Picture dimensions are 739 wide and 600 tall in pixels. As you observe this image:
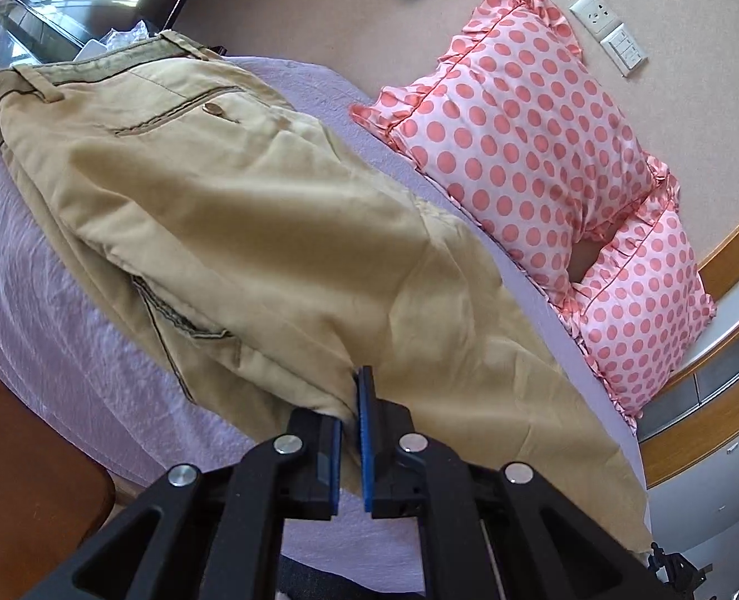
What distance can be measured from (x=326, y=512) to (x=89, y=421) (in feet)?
0.606

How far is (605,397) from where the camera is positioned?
0.533 m

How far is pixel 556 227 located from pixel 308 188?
1.501 ft

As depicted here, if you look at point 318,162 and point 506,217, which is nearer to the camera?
point 318,162

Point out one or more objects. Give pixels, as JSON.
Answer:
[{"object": "lilac bed", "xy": [35, 287]}]

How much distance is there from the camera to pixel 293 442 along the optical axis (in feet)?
0.250

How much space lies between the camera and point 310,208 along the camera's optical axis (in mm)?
146

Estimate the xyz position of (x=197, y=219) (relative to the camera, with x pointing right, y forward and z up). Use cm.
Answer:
(-5.8, 10.4, 2.7)

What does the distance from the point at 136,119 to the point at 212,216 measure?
75 mm

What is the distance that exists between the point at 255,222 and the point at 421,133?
1.182 ft

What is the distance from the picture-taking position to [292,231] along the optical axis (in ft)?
0.439

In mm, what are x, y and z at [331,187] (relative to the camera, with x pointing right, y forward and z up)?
(-19, 172, 59)

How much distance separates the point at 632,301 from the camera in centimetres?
50.5

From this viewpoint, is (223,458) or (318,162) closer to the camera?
(223,458)

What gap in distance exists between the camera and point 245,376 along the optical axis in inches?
3.53

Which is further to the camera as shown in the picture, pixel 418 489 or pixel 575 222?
pixel 575 222

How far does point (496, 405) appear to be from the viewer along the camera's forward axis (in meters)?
0.207

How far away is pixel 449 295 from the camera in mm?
207
